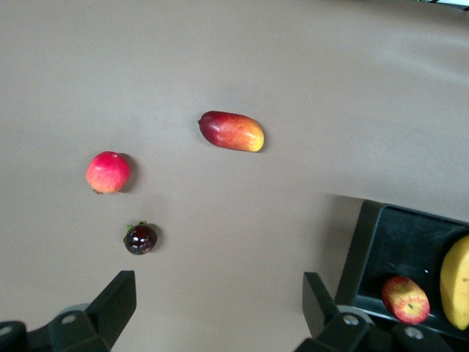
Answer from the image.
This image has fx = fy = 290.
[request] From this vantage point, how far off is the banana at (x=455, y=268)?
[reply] 50.2cm
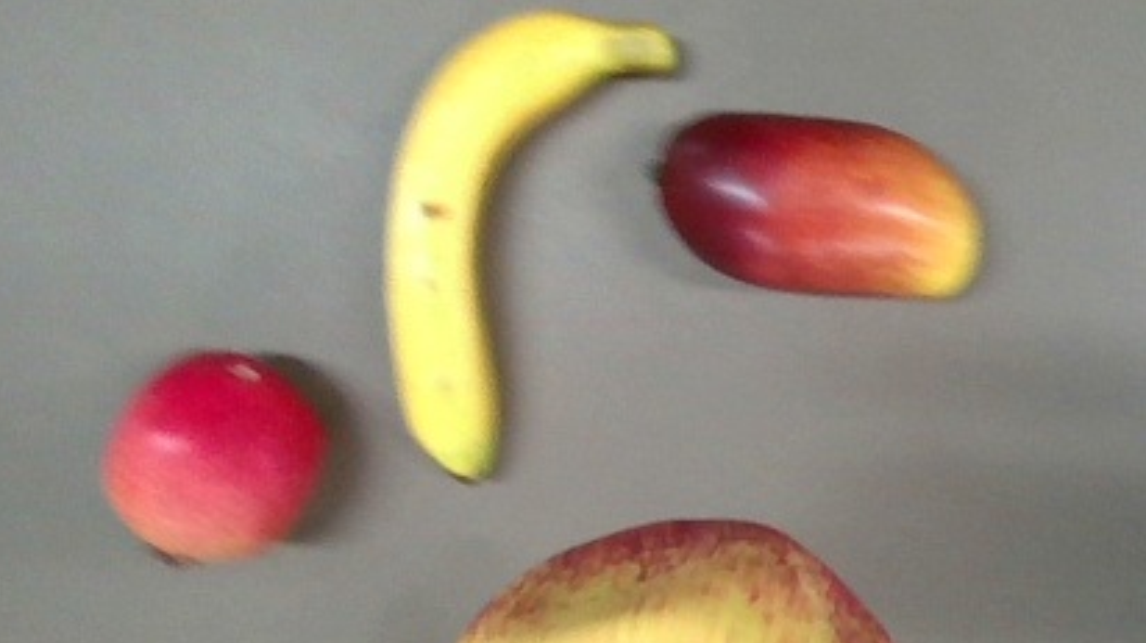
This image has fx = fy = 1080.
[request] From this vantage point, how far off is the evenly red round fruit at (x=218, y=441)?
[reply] 39.2cm
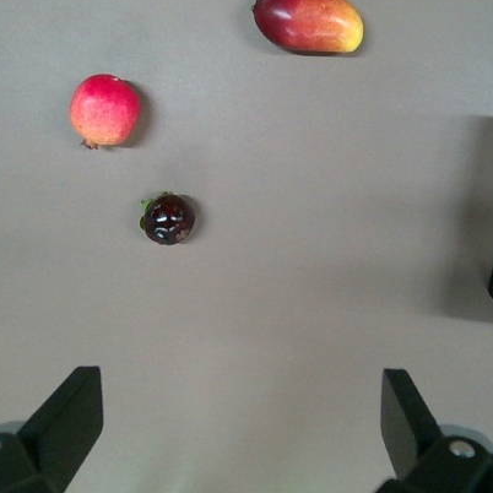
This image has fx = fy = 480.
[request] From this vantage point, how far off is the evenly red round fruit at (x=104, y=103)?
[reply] 51.5cm
